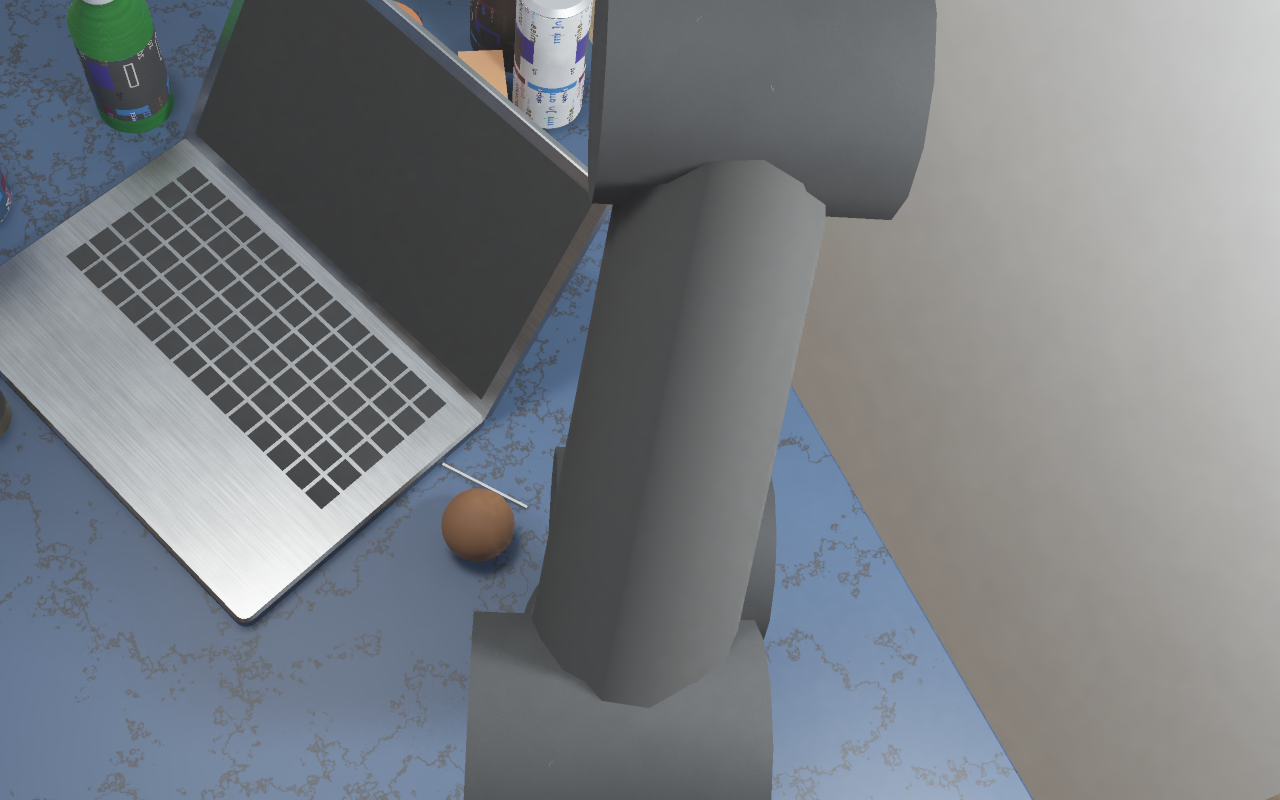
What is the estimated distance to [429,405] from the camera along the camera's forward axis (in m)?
1.020

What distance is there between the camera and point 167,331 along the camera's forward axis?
1.026 meters

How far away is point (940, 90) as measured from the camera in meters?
1.278

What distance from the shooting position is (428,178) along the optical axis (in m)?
0.988

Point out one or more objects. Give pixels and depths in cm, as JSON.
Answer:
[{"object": "laptop", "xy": [298, 292], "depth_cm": 104.8}]

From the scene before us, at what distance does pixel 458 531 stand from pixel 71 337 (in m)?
0.304

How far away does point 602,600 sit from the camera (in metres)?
0.541

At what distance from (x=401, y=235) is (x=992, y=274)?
1.818 ft

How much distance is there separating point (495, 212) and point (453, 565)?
0.231m

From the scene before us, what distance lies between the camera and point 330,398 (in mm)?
1016

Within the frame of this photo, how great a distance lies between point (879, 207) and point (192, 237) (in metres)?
0.658

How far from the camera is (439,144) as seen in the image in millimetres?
975

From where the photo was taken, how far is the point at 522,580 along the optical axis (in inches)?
38.80

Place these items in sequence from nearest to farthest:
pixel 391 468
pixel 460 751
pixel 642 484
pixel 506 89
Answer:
pixel 642 484
pixel 460 751
pixel 391 468
pixel 506 89

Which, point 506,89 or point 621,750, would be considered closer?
point 621,750

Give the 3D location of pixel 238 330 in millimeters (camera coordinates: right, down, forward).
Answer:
(-275, -48, 1030)

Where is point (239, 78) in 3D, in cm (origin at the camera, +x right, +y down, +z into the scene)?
(-28.0, -22.4, 105.1)

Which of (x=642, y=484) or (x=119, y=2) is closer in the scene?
(x=642, y=484)
